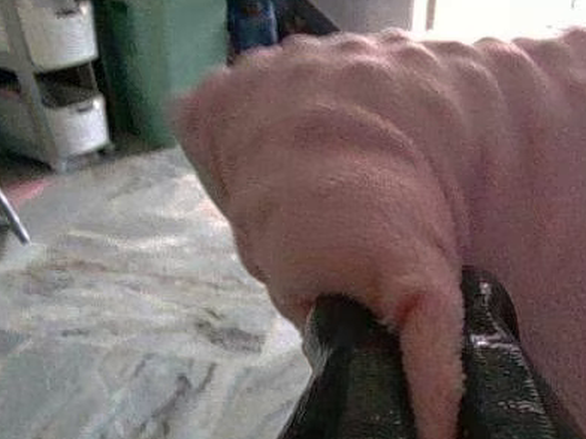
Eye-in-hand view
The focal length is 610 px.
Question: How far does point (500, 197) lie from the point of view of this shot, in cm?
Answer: Approx. 11.2 centimetres

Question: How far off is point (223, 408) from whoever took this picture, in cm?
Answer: Approx. 123.1 centimetres

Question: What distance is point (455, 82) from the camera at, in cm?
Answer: Approx. 12.6 centimetres

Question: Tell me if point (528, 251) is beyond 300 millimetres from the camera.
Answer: No

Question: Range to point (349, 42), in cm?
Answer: Approx. 14.0 centimetres

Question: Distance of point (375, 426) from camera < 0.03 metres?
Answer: No

